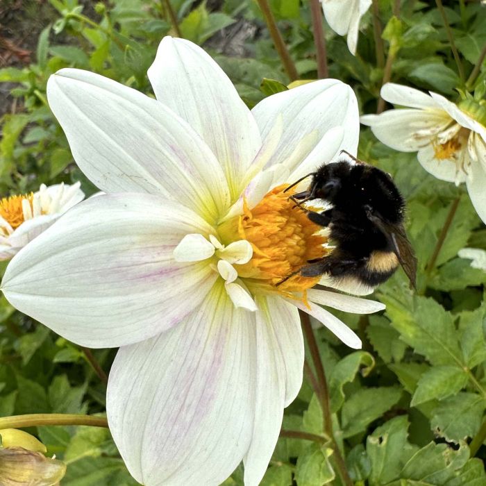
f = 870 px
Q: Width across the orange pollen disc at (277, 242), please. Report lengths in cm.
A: 1.5 centimetres.
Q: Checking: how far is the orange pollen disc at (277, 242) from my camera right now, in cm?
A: 13.6 centimetres.
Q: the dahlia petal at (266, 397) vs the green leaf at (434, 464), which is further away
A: The green leaf.
